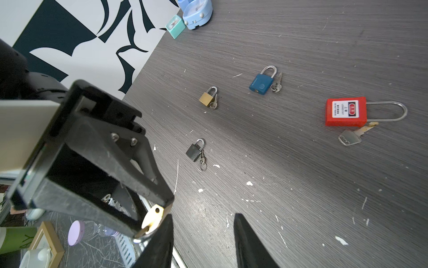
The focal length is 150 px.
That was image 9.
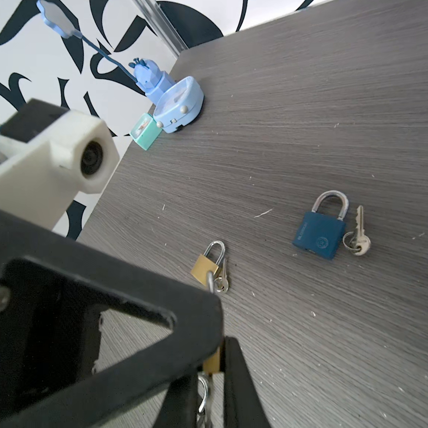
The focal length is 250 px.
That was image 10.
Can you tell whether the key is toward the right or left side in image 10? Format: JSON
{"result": "right"}
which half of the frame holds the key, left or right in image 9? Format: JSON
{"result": "right"}
